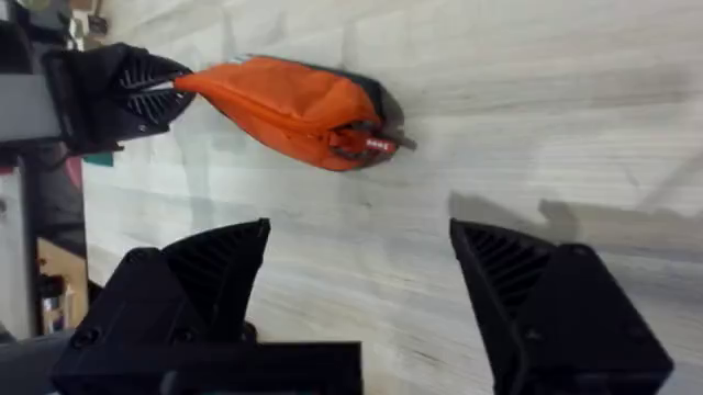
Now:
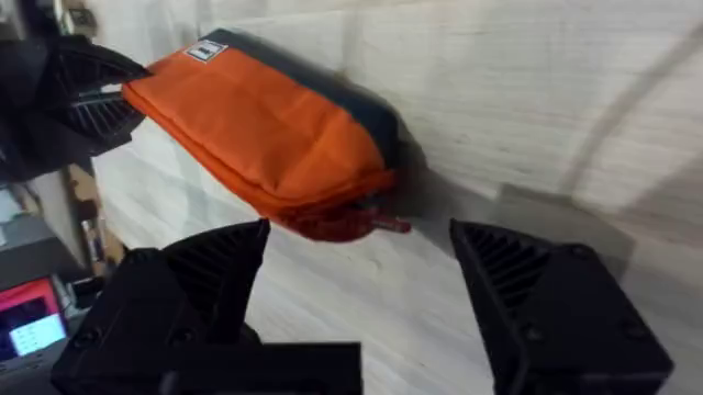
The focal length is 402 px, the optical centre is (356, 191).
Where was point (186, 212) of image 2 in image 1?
[188, 226]
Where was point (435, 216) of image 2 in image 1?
[411, 150]
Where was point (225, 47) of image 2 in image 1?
[255, 56]
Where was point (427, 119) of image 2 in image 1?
[402, 82]
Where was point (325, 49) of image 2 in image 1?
[328, 53]
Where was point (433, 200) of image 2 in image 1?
[408, 139]
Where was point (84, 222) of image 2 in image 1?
[46, 301]
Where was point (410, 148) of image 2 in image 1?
[391, 106]
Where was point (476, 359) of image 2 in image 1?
[447, 256]
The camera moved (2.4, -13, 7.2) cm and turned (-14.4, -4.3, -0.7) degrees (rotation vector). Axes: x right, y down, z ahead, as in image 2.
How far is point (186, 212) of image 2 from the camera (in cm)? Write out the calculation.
Same point in image 1: (188, 226)
Lens distortion: small
Without the rotation = (188, 226) rotated by (14.4, 4.3, 0.7) degrees = (221, 123)
Parallax in y = 123 - 212 = -89 px
Pixels from centre = 123 - 191 = -68 px
Depth = (focal length * move down - pixels from centre * move ahead) / parallax = (402 * (-13) - (-68) * 7.2) / (-89) = (-5226 - (-489.6)) / (-89) = -4736.4 / (-89) = 53.2 cm
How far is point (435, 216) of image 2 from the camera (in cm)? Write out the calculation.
Same point in image 1: (411, 150)
Lens distortion: small
Without the rotation = (411, 150) rotated by (14.4, 4.3, 0.7) degrees = (448, 42)
Parallax in y = 42 - 216 = -174 px
Pixels from centre = 42 - 191 = -149 px
Depth = (focal length * move down - pixels from centre * move ahead) / parallax = (402 * (-13) - (-149) * 7.2) / (-174) = (-5226 - (-1072.8)) / (-174) = -4153.2 / (-174) = 23.9 cm
